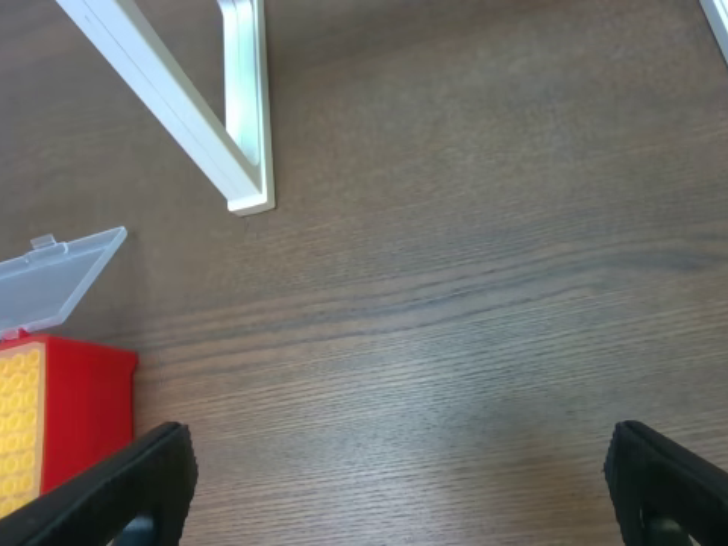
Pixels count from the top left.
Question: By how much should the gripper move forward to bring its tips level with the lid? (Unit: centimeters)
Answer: 19.5 centimetres

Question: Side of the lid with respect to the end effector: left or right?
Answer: left

